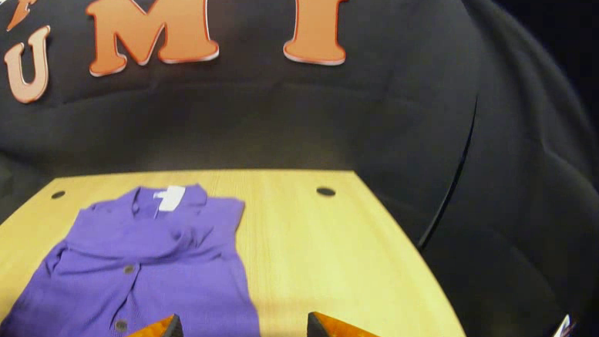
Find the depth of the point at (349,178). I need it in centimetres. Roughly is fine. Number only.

78

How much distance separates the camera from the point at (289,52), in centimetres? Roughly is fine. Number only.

55

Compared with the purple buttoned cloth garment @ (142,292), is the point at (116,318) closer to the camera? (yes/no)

yes

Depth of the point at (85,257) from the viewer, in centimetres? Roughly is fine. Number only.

27

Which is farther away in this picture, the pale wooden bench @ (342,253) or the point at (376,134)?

point at (376,134)

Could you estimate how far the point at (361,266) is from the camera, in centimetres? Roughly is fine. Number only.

40

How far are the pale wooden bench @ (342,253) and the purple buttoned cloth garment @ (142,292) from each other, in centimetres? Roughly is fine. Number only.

35

